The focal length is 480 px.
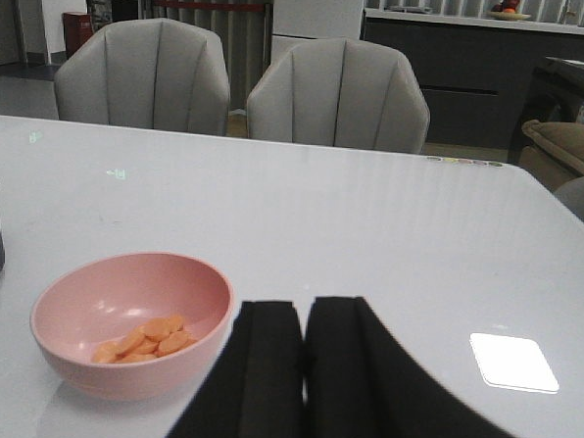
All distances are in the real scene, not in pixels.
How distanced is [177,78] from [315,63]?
38.8 cm

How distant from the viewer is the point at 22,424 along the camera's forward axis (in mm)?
311

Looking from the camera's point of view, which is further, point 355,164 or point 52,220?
point 355,164

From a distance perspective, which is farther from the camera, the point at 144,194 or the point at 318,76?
the point at 318,76

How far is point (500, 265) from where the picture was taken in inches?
21.62

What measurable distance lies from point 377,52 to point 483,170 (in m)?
0.591

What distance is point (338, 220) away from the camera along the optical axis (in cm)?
62.1

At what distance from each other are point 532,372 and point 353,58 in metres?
1.077

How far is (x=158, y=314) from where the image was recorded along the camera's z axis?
389mm

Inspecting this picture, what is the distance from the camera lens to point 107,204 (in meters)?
0.615

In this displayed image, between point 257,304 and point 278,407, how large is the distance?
0.111ft

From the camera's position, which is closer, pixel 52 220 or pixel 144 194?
pixel 52 220

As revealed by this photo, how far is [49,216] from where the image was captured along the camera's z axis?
570 mm

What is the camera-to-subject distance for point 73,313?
345 mm

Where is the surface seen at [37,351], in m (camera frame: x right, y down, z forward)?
(-0.192, 0.100, 0.371)

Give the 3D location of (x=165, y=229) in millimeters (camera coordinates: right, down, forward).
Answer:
(-148, 12, 564)

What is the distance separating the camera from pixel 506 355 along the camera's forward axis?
410mm

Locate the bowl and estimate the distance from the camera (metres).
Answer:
(131,321), 0.381 metres

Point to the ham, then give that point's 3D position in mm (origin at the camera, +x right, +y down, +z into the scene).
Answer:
(143, 338), at (-112, 90, 369)
